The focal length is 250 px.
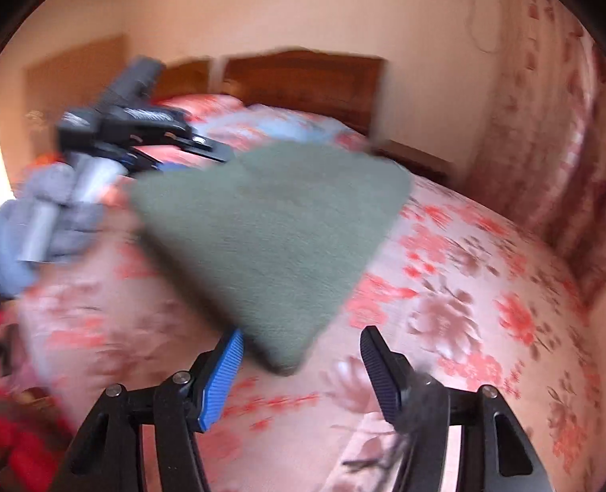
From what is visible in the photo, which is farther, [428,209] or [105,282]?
[428,209]

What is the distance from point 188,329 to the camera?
0.179 m

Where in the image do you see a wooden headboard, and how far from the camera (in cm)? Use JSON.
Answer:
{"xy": [302, 78], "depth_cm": 154.0}

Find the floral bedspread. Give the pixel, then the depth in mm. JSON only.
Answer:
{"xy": [485, 288], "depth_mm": 239}

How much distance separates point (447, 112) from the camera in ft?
4.092

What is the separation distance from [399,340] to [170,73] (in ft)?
10.813

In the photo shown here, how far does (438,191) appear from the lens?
0.436 metres

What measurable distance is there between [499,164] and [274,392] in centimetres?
108.9

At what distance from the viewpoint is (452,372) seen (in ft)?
0.526

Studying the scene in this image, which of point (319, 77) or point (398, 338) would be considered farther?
point (319, 77)

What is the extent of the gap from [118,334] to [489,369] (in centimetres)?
34.9

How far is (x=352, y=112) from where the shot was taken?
151.3cm

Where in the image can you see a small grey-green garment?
(266, 241)

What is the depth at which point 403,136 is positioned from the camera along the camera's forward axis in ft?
5.026

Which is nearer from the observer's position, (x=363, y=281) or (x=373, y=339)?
(x=373, y=339)

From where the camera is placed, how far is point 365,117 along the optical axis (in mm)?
1494

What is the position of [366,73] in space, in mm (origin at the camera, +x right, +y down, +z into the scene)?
(430, -1192, 1327)

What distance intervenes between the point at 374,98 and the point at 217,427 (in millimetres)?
1796

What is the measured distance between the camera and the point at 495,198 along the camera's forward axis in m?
0.666

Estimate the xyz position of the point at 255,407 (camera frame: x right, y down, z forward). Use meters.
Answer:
(-0.033, 0.110, 0.139)
